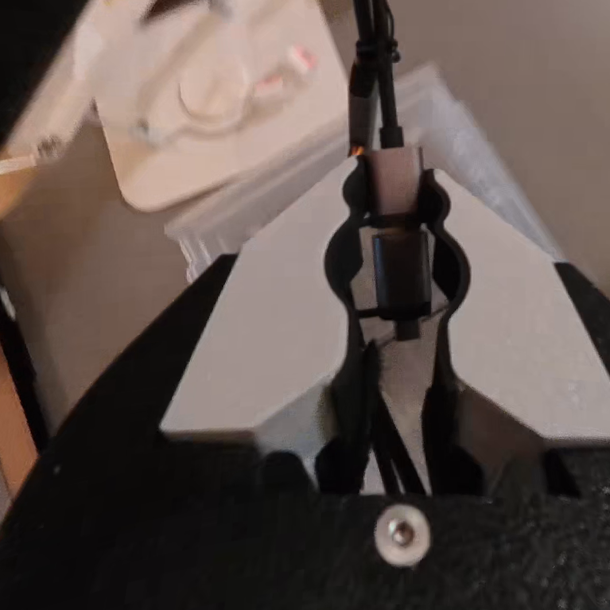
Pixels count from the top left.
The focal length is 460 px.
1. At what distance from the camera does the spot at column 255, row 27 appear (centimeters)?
Looks like 40.1 centimeters.
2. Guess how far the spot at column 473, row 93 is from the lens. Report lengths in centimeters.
It's about 35.7 centimeters away.
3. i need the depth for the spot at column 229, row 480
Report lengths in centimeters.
Its depth is about 6.8 centimeters.
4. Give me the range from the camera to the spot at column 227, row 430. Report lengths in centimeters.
Roughly 7.1 centimeters.
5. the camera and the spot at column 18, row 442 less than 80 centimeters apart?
Yes
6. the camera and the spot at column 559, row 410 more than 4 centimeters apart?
Yes
